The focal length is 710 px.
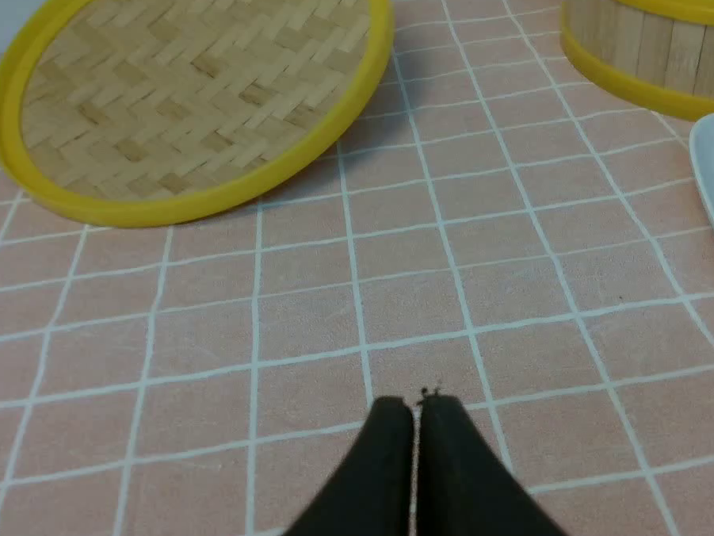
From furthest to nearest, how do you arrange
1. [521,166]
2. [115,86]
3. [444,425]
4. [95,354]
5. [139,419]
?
[115,86] → [521,166] → [95,354] → [139,419] → [444,425]

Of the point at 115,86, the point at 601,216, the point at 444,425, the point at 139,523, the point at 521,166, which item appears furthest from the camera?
the point at 115,86

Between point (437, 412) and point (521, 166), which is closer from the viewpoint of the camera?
point (437, 412)

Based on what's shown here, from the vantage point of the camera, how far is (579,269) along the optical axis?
0.333 meters

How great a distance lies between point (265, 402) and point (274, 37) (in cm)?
27.2

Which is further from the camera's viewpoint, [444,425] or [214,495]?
[214,495]

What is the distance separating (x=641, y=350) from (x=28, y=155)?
0.355 m

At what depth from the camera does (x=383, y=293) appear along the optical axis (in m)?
0.336

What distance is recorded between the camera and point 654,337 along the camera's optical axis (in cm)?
29.9

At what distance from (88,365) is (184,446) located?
6.9 cm

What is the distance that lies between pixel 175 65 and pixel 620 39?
28.1 cm

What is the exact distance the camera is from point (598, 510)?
246 millimetres

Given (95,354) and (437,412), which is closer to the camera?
(437,412)

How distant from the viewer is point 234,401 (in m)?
0.299

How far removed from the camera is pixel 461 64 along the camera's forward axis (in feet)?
1.613

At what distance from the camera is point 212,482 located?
0.272 meters

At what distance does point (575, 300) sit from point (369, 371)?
9.9 cm

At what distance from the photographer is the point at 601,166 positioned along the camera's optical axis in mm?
391

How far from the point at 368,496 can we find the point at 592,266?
0.275 m

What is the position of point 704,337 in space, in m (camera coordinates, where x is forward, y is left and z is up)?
(0.296, -0.147, -0.029)

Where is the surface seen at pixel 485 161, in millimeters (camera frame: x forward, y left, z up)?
(406, -73, 61)

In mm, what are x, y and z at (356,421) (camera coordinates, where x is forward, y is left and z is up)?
(284, 0, -61)

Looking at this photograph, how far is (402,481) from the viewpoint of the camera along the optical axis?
3.51 inches
